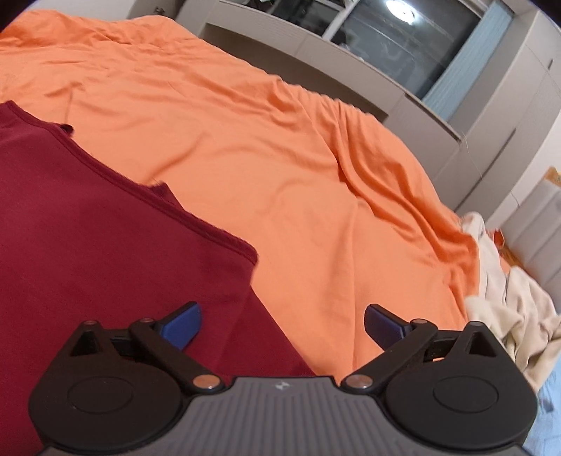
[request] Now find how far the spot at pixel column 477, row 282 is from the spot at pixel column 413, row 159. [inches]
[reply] 13.3 in.
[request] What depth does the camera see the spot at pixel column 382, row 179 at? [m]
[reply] 0.553 m.
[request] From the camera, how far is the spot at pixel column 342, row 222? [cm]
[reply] 33.6 cm.
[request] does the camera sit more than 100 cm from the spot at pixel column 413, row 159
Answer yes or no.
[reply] No.
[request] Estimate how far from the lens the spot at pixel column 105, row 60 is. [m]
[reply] 0.448 m.
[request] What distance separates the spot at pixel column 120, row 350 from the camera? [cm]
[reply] 7.4 cm.
